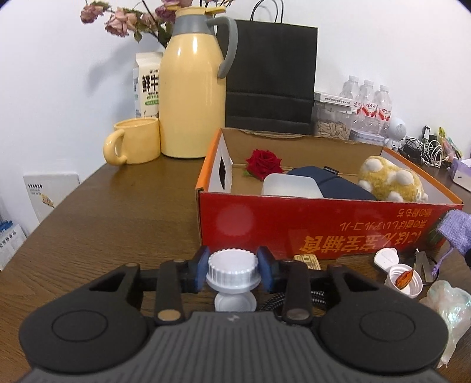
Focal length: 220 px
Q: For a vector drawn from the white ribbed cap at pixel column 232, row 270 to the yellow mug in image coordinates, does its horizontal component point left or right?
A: Left.
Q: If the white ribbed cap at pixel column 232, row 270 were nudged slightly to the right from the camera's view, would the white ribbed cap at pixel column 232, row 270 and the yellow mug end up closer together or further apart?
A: Further apart.
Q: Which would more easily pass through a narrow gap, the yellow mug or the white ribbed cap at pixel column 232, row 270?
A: The white ribbed cap.
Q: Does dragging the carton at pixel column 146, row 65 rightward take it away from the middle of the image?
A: No.
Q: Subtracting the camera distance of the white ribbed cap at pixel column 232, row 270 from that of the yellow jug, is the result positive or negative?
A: Positive.
